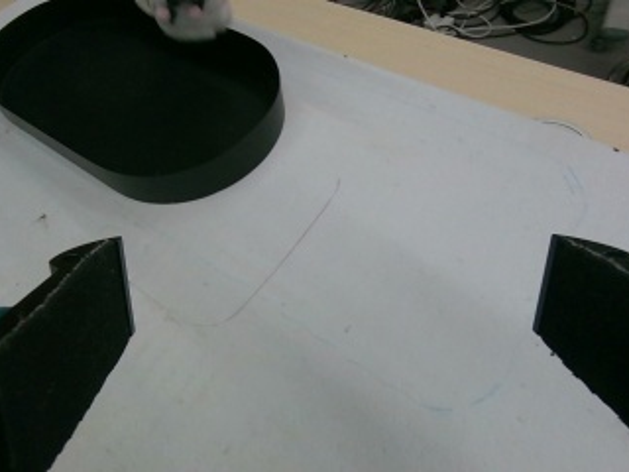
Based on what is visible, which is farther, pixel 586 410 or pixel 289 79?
pixel 289 79

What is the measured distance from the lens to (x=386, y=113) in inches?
12.15

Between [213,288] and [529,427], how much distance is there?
0.172 m

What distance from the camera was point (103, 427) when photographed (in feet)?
0.688

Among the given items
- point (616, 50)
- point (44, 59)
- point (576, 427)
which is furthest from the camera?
point (616, 50)

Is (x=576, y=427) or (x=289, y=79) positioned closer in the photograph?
(x=576, y=427)

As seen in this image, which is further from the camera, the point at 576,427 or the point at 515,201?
the point at 515,201

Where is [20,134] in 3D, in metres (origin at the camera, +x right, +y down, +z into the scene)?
(-0.244, -0.084, 0.337)

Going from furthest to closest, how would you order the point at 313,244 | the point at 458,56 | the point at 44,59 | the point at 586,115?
the point at 44,59
the point at 458,56
the point at 586,115
the point at 313,244

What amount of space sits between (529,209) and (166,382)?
8.91 inches

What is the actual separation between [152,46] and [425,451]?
1.259ft

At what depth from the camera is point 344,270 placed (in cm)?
24.6

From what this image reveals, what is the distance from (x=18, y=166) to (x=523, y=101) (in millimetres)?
384

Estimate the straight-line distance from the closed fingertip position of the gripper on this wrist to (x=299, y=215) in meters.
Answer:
0.158

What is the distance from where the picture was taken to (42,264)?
26.6 cm

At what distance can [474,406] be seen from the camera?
0.669 ft

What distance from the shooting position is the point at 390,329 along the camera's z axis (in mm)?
226

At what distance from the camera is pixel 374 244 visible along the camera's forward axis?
0.831 ft

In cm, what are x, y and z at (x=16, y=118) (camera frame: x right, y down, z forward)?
(-23.1, -9.1, 31.5)

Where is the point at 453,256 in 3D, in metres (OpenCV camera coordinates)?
(0.077, 0.012, 0.245)

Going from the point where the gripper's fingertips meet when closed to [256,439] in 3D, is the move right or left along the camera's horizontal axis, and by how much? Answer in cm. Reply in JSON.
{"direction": "left", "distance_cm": 2.9}

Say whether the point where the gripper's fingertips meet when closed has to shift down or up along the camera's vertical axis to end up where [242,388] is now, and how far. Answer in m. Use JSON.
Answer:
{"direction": "down", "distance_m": 0.071}

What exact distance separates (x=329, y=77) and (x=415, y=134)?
3.50 inches

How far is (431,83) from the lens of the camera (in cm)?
33.6

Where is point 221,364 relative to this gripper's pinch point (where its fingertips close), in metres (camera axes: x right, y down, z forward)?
(-0.051, 0.061, 0.110)

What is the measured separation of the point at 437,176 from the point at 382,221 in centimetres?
4.9

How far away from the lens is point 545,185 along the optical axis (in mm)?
265
